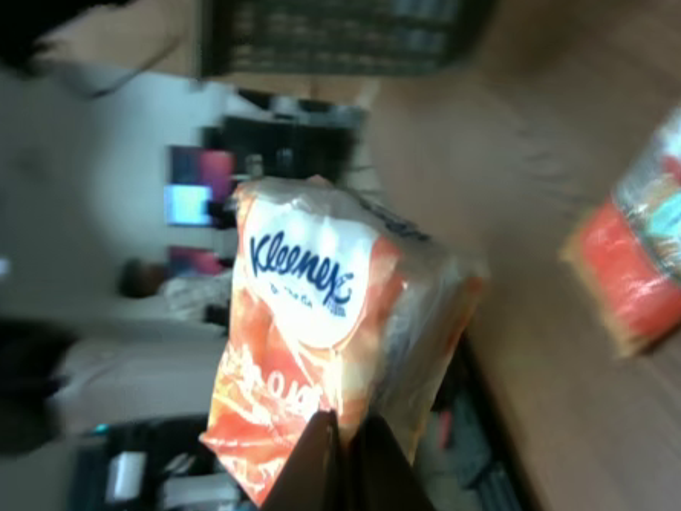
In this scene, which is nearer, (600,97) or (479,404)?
(600,97)

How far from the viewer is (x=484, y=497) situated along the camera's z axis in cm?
42.4

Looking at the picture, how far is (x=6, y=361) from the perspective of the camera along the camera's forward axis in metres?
0.37

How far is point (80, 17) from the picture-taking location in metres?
0.27

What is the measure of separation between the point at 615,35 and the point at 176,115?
3893mm

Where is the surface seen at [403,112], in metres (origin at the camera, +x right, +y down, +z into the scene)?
(0.094, -0.213, 0.734)

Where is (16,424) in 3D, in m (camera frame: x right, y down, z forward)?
(-0.237, 0.124, 0.367)

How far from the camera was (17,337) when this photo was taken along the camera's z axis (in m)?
0.40

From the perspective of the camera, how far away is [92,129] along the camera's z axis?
3.74 meters

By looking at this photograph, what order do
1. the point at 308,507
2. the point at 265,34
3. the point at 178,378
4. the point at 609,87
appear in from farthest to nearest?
1. the point at 265,34
2. the point at 178,378
3. the point at 609,87
4. the point at 308,507

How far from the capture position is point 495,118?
1.577 feet

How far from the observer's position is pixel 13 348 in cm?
38.5

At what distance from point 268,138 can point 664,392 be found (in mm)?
3932

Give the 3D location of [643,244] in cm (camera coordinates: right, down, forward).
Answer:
(16.4, -0.6, 26.1)

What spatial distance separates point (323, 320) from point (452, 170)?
507mm

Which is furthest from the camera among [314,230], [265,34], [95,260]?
[95,260]

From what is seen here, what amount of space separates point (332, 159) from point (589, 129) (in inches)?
152.46

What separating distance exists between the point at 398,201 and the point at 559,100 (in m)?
0.36

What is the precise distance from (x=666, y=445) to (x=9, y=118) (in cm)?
435.9

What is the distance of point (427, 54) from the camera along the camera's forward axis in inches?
19.80

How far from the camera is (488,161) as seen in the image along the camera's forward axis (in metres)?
0.49

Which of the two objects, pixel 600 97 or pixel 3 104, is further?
pixel 3 104
